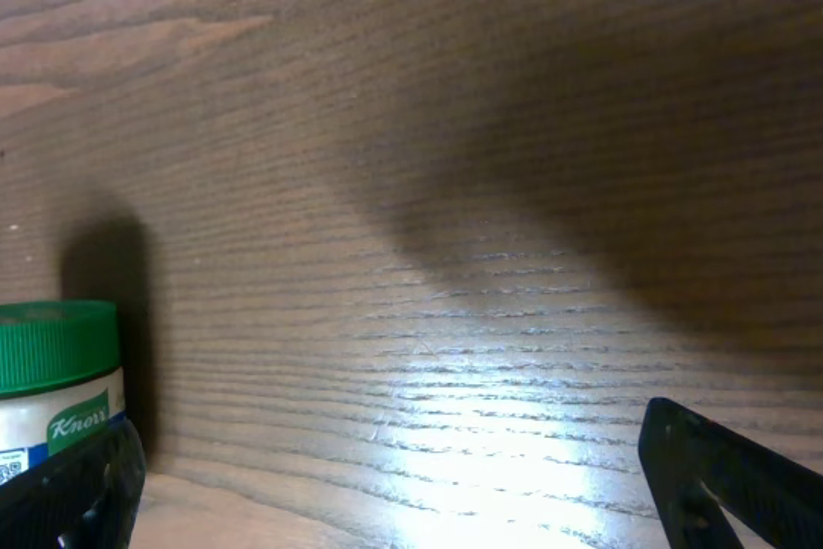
the jar located at [11, 372] distance from fingertips: 14 centimeters
